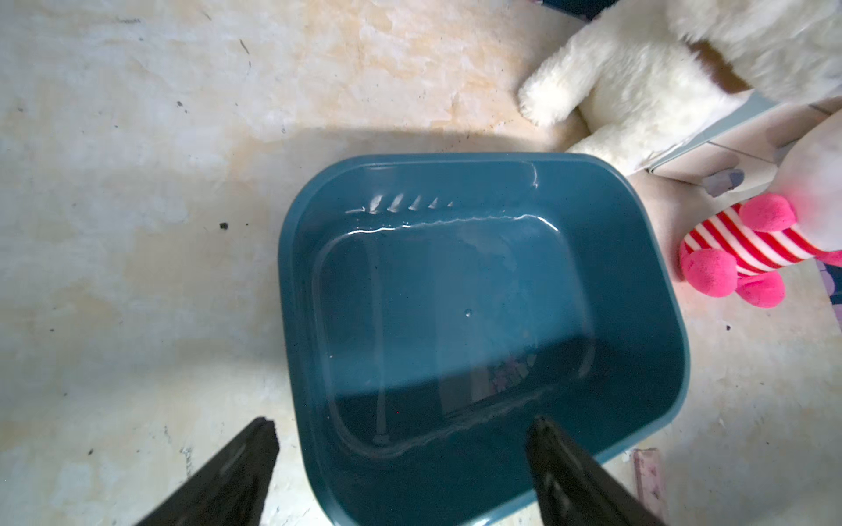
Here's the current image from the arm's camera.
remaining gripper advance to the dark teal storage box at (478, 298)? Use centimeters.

~12.4 cm

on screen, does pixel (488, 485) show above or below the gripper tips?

below

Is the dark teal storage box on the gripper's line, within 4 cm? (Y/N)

N

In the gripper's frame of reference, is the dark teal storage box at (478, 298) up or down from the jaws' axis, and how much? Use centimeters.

down: 3.3 cm

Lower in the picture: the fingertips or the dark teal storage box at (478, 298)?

the fingertips

